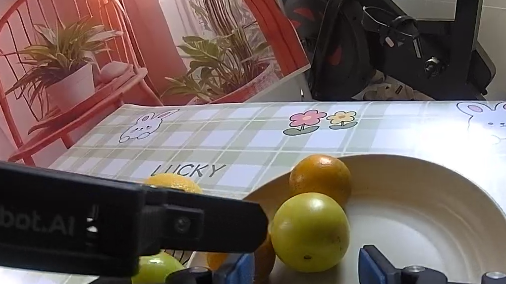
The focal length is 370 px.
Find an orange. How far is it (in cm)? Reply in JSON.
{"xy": [318, 174], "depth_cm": 23.7}
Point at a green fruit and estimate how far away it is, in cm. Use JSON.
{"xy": [309, 230], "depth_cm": 19.9}
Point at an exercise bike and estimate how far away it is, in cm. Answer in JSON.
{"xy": [433, 54], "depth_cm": 92.9}
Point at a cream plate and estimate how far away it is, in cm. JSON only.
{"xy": [422, 214], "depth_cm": 23.0}
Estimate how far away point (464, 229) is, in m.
0.20
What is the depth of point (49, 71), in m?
0.74
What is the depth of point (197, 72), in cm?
104.9
